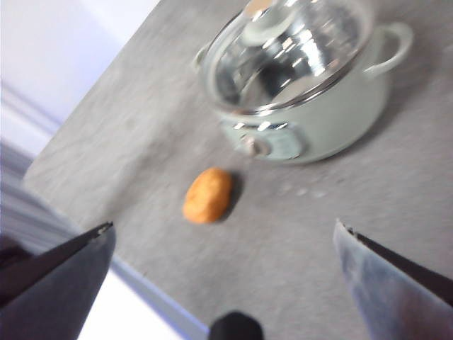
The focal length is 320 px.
The lid at 284,49 sits 443 mm from the gripper's fingertips.
The axial distance from the jaws to the orange-brown potato at 207,202 is 291 mm.
Lining my fingers up with the orange-brown potato at 207,202 takes a sideways move of 35 mm left.
